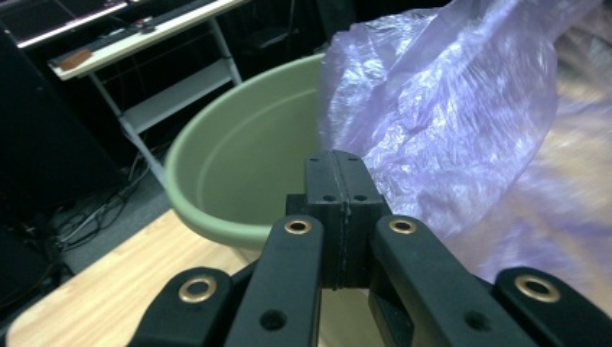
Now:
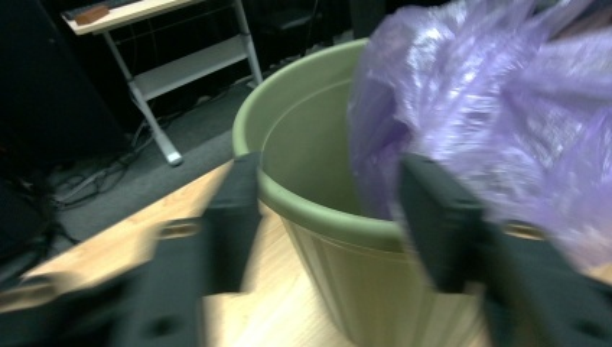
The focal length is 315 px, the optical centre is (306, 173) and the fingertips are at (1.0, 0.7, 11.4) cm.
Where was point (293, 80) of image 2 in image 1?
[240, 102]
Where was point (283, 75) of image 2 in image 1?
[227, 100]
